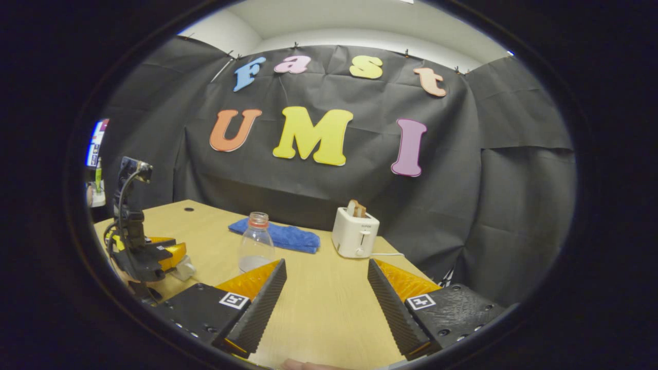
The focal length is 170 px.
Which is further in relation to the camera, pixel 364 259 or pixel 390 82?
pixel 390 82

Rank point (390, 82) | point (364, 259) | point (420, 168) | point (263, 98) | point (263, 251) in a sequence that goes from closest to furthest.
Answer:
point (263, 251) → point (364, 259) → point (420, 168) → point (390, 82) → point (263, 98)

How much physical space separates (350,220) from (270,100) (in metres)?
0.884

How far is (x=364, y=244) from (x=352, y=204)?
191 mm

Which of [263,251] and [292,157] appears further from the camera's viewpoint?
[292,157]

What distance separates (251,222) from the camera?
230 millimetres

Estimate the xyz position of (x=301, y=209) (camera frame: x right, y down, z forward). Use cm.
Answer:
(-13.6, 11.0, 78.2)

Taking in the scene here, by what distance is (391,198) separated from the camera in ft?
2.342

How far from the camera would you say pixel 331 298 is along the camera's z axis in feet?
0.997

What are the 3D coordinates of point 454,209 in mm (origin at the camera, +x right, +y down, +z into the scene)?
(563, 107, 595)

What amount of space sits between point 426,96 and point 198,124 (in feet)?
5.106

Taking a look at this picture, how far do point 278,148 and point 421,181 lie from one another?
0.708 m

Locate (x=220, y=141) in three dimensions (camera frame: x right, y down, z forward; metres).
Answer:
(-0.694, -0.341, 0.846)

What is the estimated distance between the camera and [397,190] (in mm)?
702

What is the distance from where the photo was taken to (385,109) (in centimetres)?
72.2

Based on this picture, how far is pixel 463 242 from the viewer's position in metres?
0.547

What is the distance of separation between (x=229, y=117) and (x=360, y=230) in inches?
42.71

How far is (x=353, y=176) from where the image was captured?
728 millimetres

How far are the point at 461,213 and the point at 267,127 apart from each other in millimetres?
1094

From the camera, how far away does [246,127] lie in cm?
83.4

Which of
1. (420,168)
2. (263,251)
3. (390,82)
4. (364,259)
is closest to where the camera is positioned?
(263,251)

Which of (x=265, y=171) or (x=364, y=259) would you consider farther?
(x=265, y=171)

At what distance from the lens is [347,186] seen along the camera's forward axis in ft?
2.418
